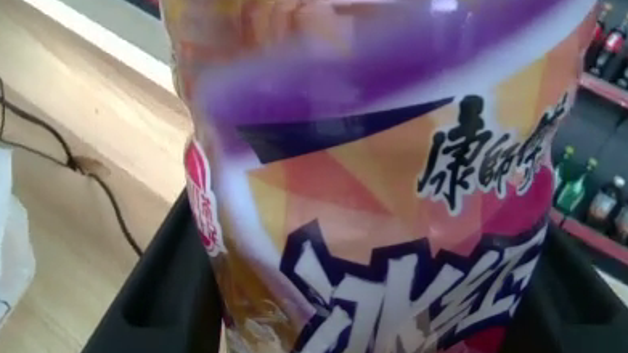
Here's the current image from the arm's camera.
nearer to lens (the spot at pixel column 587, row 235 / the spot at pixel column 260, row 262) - The spot at pixel column 260, row 262.
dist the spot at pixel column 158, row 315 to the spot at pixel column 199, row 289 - 0.8 cm.
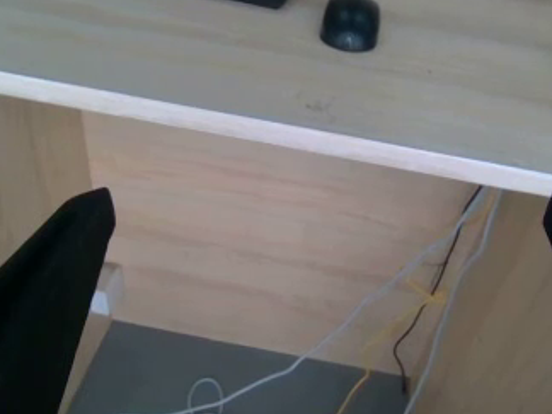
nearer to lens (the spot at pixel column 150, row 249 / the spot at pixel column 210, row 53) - The spot at pixel column 210, row 53.
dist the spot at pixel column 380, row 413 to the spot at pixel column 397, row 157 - 96.1 cm.
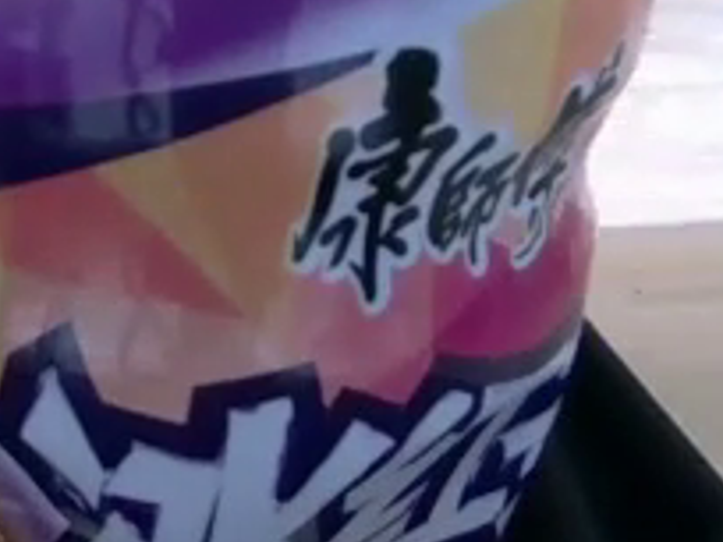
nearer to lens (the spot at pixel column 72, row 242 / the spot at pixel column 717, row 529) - The spot at pixel column 72, row 242.
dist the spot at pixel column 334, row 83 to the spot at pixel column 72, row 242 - 1.7 cm.
